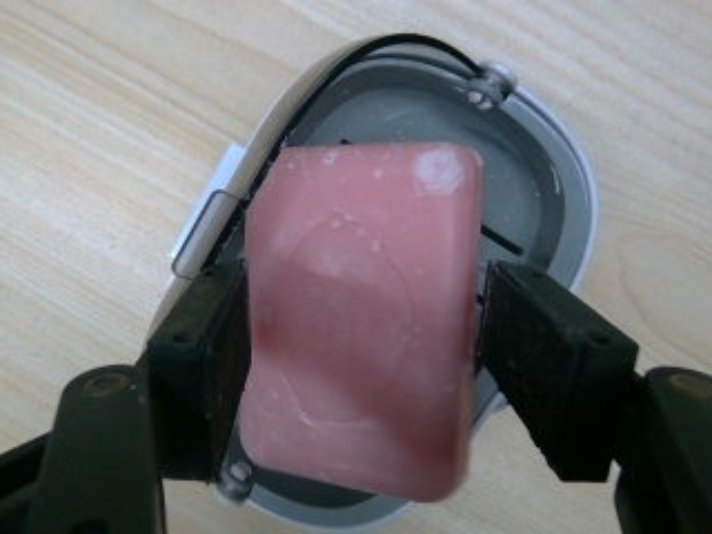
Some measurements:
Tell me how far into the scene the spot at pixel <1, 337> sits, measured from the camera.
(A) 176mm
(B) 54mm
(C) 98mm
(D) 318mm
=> A
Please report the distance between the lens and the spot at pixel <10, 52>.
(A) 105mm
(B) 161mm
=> B
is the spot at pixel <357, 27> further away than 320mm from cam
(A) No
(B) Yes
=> A
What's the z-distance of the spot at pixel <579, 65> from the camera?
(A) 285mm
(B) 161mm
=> B
